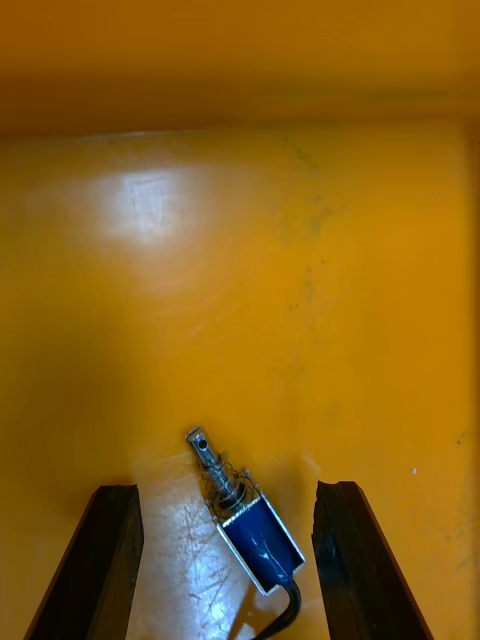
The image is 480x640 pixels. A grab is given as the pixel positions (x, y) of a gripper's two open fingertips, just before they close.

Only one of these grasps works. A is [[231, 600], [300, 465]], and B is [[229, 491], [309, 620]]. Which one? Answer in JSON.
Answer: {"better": "A", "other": "slips"}

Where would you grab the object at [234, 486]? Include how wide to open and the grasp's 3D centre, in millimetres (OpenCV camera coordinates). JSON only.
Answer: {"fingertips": [[197, 571], [308, 490]], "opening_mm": 39, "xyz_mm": [7, 64, 114]}

